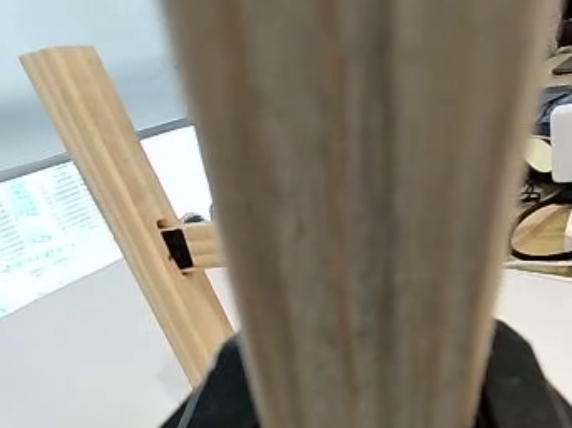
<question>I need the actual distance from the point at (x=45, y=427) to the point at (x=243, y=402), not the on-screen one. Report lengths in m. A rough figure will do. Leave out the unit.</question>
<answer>0.39</answer>
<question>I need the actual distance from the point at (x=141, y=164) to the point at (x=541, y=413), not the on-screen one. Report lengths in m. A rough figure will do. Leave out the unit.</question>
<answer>0.20</answer>
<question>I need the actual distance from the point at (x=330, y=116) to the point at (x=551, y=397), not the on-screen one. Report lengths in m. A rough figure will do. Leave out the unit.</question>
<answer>0.05</answer>
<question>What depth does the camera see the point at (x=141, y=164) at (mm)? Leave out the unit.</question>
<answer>229</answer>
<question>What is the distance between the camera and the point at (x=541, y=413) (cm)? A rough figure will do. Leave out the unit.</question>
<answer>6</answer>
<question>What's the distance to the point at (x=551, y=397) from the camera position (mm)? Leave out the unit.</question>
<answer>59</answer>
